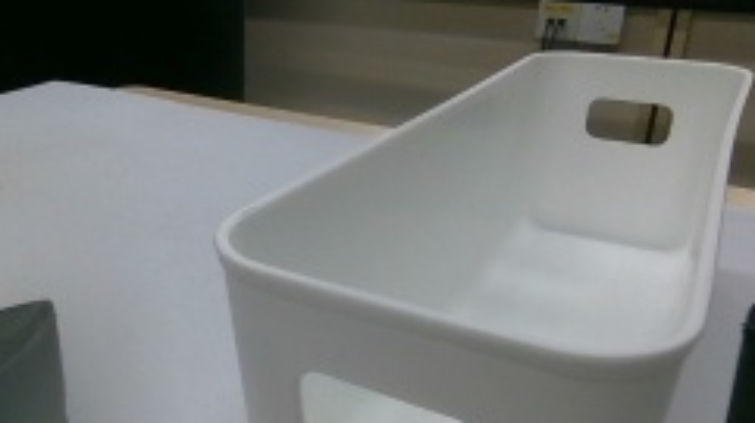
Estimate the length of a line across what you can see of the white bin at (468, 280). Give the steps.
Actual size ≈ 8.3 cm
Edges: (230, 287), (674, 372)
Size in the image = √((674 - 230)² + (372 - 287)²) = 452 px
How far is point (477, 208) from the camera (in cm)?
30.6
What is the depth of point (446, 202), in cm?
26.8
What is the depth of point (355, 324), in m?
0.128
